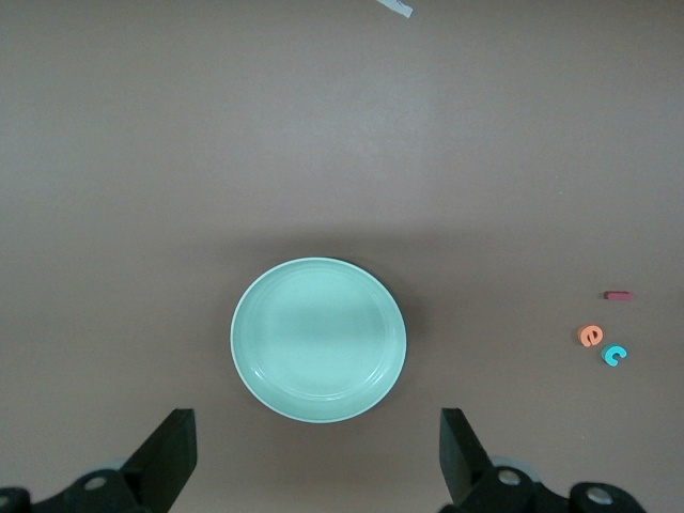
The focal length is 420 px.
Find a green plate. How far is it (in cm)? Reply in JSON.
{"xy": [319, 331], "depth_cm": 48.0}
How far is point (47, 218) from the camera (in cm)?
46.6
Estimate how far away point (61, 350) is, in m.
0.497
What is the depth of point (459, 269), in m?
0.468
